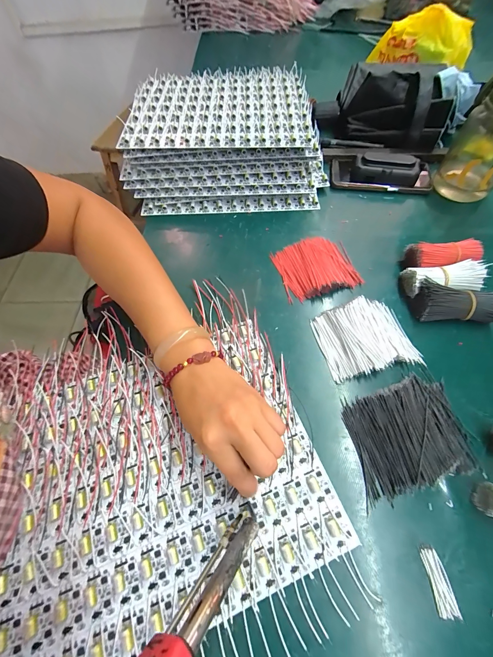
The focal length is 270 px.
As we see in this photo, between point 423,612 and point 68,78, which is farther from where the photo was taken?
point 68,78

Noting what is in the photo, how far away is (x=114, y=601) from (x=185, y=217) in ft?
1.501

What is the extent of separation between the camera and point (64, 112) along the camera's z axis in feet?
3.817

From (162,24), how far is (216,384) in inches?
47.16

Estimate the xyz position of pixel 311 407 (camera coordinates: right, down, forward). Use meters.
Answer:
(0.070, 0.085, 0.288)

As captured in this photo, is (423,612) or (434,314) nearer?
(423,612)

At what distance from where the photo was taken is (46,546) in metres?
0.233

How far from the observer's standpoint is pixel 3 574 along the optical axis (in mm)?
222

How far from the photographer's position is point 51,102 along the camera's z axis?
44.82 inches

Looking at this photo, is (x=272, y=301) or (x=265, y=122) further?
(x=265, y=122)

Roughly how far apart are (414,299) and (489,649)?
313mm

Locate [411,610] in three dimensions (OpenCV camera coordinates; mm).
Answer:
(129, 221, 210)

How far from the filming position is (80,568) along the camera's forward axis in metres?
0.226

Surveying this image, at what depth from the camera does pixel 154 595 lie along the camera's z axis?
0.717 feet

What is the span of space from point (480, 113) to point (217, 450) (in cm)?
54.0

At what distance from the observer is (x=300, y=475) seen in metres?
0.259

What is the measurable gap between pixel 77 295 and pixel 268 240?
1.116 meters

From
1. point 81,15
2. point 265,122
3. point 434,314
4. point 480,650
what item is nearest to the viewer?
point 480,650

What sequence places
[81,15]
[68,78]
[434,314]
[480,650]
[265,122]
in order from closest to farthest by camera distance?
1. [480,650]
2. [434,314]
3. [265,122]
4. [81,15]
5. [68,78]

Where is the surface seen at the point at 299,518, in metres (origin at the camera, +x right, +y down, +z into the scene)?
(0.048, 0.172, 0.242)

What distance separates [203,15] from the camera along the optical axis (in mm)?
778

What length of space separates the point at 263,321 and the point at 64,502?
27.2cm

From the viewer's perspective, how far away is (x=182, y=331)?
0.865ft
